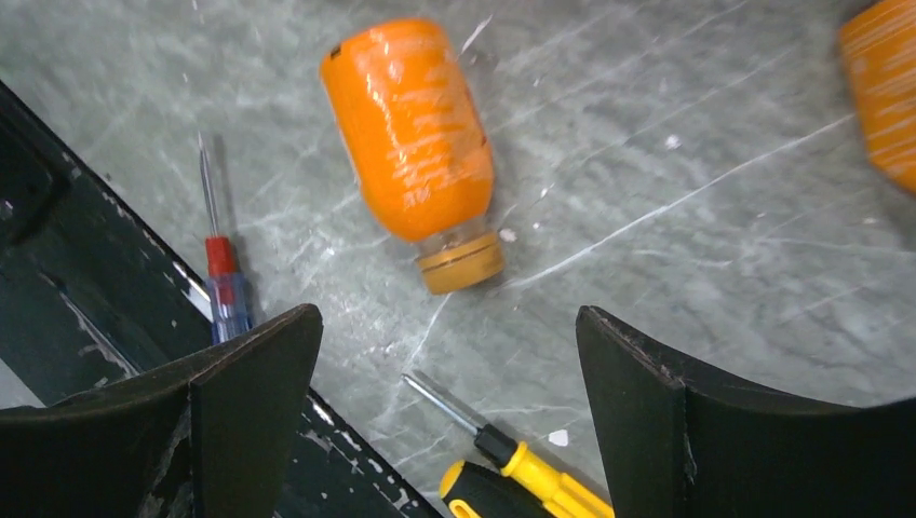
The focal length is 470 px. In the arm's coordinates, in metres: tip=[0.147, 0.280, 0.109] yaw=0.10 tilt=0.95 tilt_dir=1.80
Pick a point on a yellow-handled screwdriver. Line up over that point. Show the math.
Yellow-handled screwdriver: pixel (520, 475)
Where the gripper would land: (489, 306)
Offset right in the image ≈ 0.016 m
Offset up in the image ≈ -0.080 m
Image right, in the arm's axes = (cos(yaw), sin(yaw)) = (cos(0.10), sin(0.10)) = (0.995, 0.100)
Image up, in the arm's axes = (-sin(yaw), cos(yaw)) = (-0.100, 0.995)
Move = offset right × image right + offset up × image up = 0.016 × (0.995, 0.100) + (-0.080) × (-0.100, 0.995) = (0.024, -0.078) m
Goal = tip + move = (0.147, 0.280) + (0.024, -0.078) = (0.171, 0.202) m
Length of the move = √(0.024² + (-0.078)²) = 0.082 m
Lined up before moving (within 0.02 m)? 0.082 ≥ 0.02, so no
